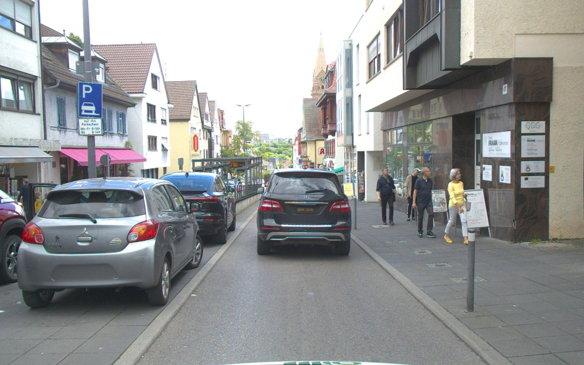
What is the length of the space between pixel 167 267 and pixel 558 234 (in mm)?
8338

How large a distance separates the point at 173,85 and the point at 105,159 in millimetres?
40596

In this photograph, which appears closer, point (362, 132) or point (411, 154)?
point (411, 154)

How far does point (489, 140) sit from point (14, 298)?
32.9 ft

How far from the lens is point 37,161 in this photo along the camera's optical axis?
20.7 m

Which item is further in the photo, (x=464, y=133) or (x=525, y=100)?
(x=464, y=133)

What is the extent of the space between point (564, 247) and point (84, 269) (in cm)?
842

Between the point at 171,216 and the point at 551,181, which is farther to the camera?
the point at 551,181

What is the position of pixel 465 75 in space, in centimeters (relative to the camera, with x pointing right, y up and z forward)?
(429, 252, 1251)

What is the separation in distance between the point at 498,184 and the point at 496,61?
2.58m

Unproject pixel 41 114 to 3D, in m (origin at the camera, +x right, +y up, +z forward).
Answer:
(-12.77, 3.09, 24.60)

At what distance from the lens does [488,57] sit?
10.1m

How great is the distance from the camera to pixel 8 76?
22311mm

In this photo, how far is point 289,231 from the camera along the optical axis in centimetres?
916

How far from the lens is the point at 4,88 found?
2212 cm

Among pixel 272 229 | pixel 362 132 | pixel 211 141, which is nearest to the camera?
pixel 272 229

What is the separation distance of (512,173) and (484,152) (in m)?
1.40

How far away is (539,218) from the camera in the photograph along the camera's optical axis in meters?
10.3

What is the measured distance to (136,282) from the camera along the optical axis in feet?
17.8

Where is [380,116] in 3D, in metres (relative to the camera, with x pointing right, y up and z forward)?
(4.47, 3.21, 26.32)

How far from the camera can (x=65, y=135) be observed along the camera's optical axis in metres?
27.3

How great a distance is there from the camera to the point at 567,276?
22.8 feet

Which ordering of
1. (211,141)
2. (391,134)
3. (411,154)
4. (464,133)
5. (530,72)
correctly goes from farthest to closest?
(211,141), (391,134), (411,154), (464,133), (530,72)
